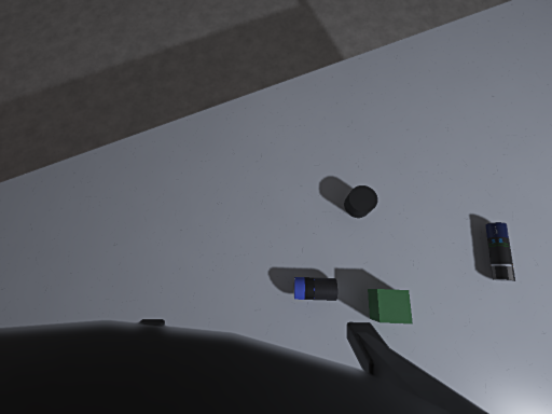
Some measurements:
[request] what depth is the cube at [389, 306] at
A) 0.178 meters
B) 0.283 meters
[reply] B)
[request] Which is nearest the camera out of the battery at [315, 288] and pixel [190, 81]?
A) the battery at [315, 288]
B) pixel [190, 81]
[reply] A)
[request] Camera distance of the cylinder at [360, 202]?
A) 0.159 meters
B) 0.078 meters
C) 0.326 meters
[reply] C)
